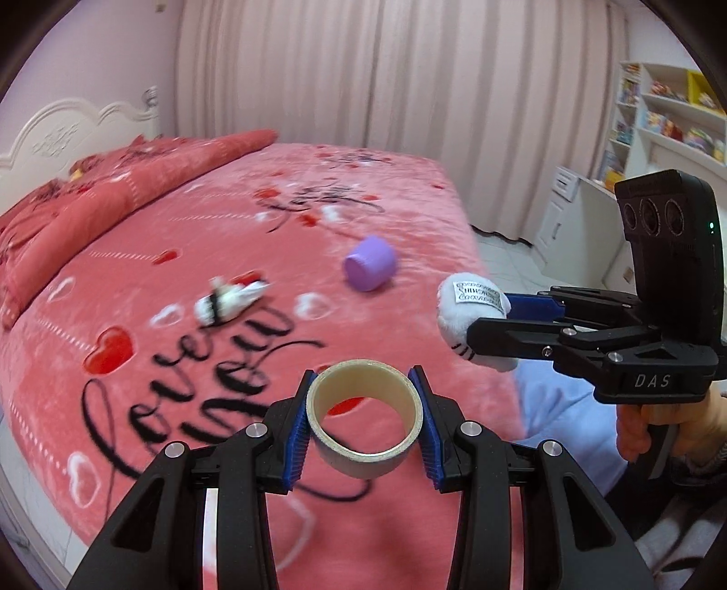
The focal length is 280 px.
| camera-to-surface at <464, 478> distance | 6.4 cm |
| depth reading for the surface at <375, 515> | 16.8 cm |
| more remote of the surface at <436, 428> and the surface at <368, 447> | the surface at <368, 447> |
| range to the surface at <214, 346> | 28.4 cm |
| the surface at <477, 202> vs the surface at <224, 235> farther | the surface at <477, 202> |
